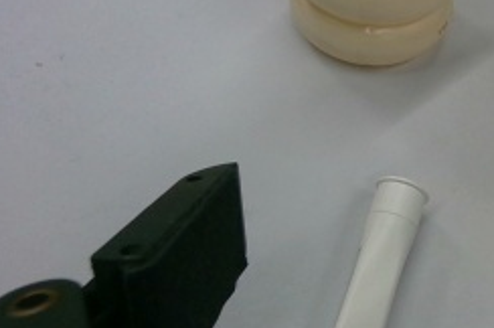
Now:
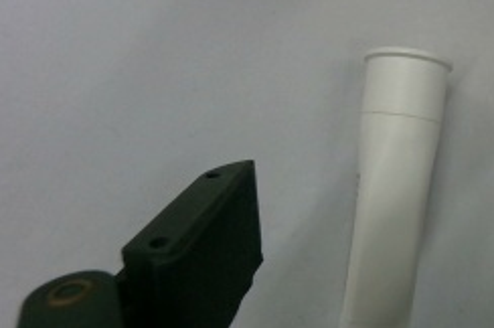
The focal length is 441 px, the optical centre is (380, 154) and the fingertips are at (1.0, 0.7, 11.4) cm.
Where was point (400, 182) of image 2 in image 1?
[388, 254]
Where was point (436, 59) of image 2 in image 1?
[420, 189]
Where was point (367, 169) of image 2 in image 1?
[367, 245]
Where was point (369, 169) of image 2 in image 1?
[368, 245]
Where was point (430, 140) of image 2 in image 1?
[410, 236]
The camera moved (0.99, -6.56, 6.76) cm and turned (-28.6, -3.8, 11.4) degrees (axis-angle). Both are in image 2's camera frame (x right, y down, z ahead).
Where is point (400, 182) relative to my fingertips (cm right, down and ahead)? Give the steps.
Same point in image 1: (388, 254)
Lens distortion: small
Corrected for the turn = (388, 254) rotated by (28.6, 3.8, -11.4) degrees = (416, 24)
Shift in y = 24 - 182 = -158 px
Pixels from centre = 24 - 154 = -130 px
Depth = (focal length * move down - pixels from centre * move ahead) / shift = (441 * (-6.56) - (-130) * 6.76) / (-158) = (-2892.96 - (-878.8)) / (-158) = -2014.16 / (-158) = 12.7 cm
Right of the camera = (x - centre x) * depth / focal length = (400 - 380) * 12.7 / 441 = 0.6 cm
Down from the camera = (y - centre y) * depth / focal length = (182 - 154) * 12.7 / 441 = 0.8 cm
Offset = (right, down, depth) - fingertips = (0.6, 0.8, 12.7) - (1.0, 0.7, 11.4) = (-0.4, 0.1, 1.3) cm
Is that point where the fingertips would close? maybe
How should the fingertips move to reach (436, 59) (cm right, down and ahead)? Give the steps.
Same point in image 1: (420, 189)
Lens distortion: small
Corrected for the turn = (420, 189) rotated by (28.6, 3.8, -11.4) degrees = (438, -55)
Shift in y = -55 - 59 = -114 px
Pixels from centre = -55 - 154 = -209 px
Depth = (focal length * move down - pixels from centre * move ahead) / shift = (441 * (-6.56) - (-209) * 6.76) / (-114) = (-2892.96 - (-1412.84)) / (-114) = -1480.12 / (-114) = 13.0 cm
Right of the camera = (x - centre x) * depth / focal length = (436 - 380) * 13.0 / 441 = 1.7 cm
Down from the camera = (y - centre y) * depth / focal length = (59 - 154) * 13.0 / 441 = -2.8 cm
Offset = (right, down, depth) - fingertips = (1.7, -2.8, 13.0) - (1.0, 0.7, 11.4) = (0.7, -3.5, 1.6) cm
Is that point where the fingertips would close? no
